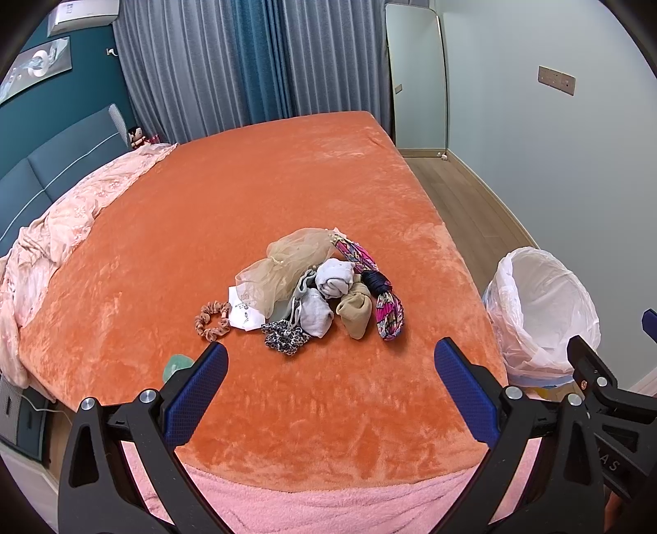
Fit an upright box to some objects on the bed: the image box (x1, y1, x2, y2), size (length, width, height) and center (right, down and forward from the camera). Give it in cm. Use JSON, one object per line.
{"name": "rolled beige sock", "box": [336, 281, 372, 340], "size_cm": [7.3, 4.2, 5.5], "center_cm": [4.2, 5.8, 35.0]}
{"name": "brown scrunchie", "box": [195, 301, 231, 342], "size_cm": [6.7, 6.4, 1.6], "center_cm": [-19.2, 9.0, 38.2]}

